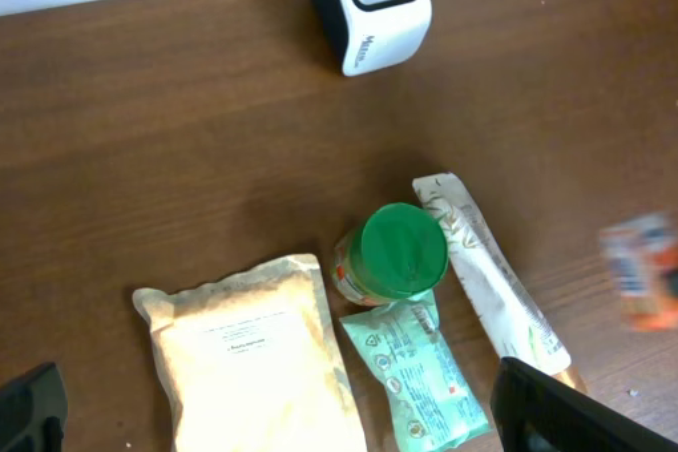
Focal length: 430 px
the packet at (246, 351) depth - 13 inches
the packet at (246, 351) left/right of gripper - Left
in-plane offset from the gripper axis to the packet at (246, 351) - Left: 1 inch, down: 6 inches
